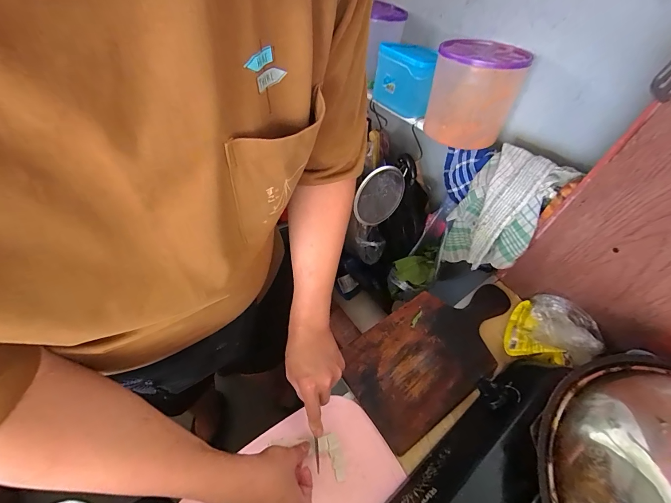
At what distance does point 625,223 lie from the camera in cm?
41.5

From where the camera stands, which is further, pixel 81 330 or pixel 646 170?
pixel 646 170

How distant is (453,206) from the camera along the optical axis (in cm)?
67.0

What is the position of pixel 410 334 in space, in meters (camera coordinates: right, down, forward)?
(0.135, 0.149, 0.569)

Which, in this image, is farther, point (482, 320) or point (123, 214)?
point (482, 320)

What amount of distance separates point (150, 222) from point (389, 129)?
2.338ft

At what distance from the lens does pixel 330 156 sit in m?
0.37

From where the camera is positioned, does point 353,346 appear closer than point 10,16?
No

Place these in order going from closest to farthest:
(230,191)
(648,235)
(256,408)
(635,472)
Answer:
1. (230,191)
2. (635,472)
3. (648,235)
4. (256,408)

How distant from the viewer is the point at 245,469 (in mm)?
346

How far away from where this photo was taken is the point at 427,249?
774 millimetres

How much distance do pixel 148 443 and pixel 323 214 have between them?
0.31m

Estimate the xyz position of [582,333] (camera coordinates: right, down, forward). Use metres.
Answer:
(0.390, 0.130, 0.498)

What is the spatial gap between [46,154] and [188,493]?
0.32m

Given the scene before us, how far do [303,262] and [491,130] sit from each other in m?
0.39

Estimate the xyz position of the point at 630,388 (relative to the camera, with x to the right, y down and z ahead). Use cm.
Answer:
(35.0, 16.3, 37.3)

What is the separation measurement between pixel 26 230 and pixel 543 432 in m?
0.49

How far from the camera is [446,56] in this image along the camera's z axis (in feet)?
1.66

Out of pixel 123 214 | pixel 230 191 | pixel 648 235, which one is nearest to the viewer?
pixel 123 214

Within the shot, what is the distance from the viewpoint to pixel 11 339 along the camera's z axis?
19.2cm

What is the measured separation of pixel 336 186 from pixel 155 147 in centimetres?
24.4

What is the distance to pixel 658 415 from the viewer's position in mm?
356

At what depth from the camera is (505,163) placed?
0.51 metres
